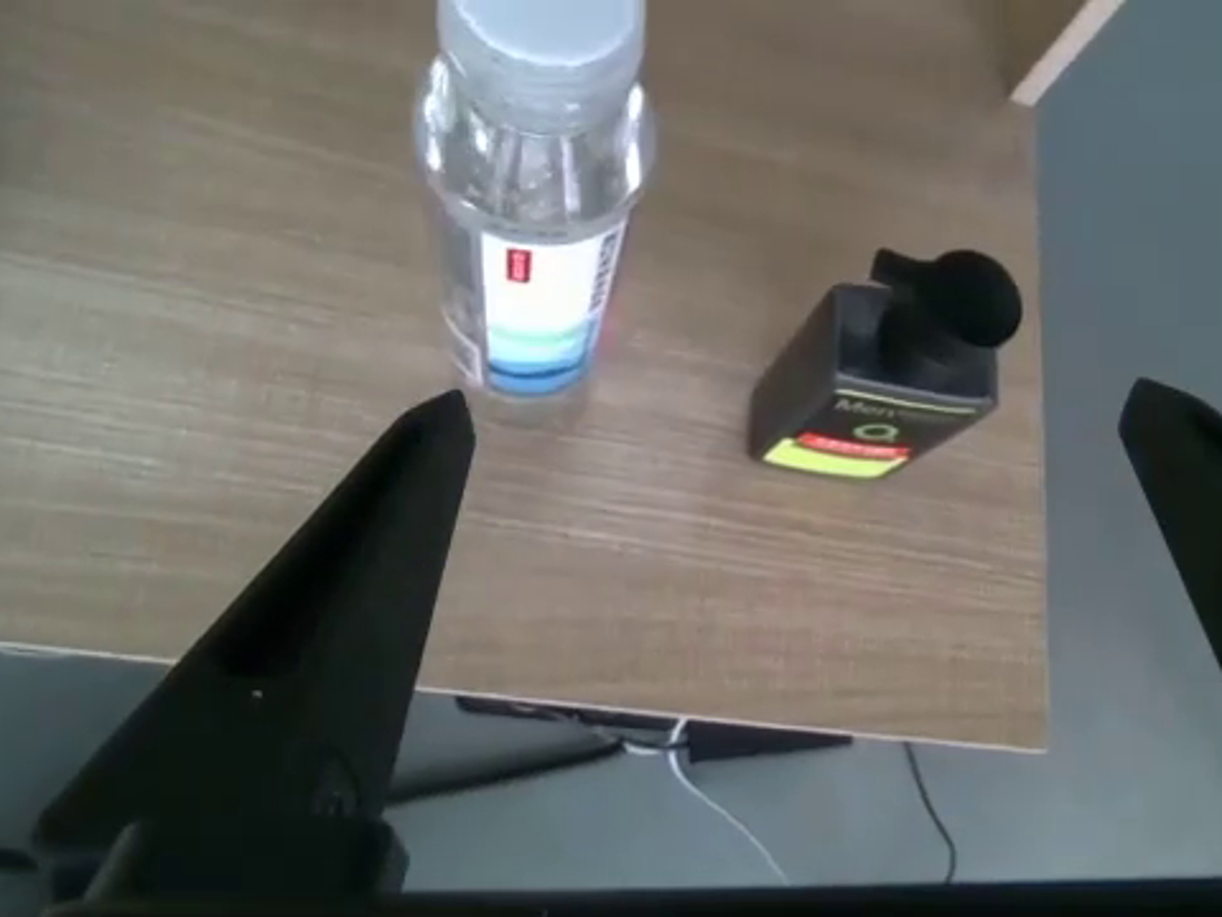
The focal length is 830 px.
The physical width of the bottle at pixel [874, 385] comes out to 2.8 inches.
